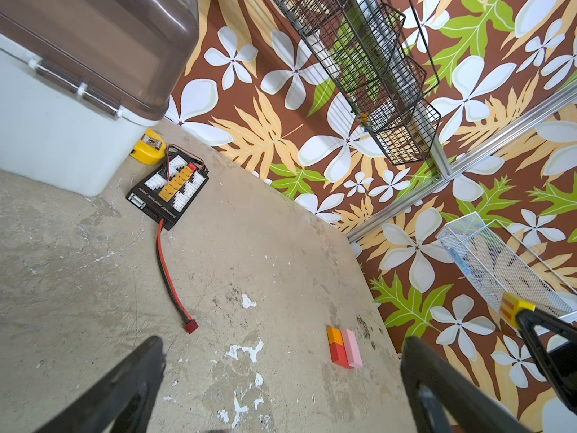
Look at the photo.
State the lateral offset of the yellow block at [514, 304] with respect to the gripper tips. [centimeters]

My estimate is 27.0 cm to the right.

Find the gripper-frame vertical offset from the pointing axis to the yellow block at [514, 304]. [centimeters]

It's 12.5 cm down in the gripper's frame.

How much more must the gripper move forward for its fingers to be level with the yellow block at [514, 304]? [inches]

5.6 in forward.

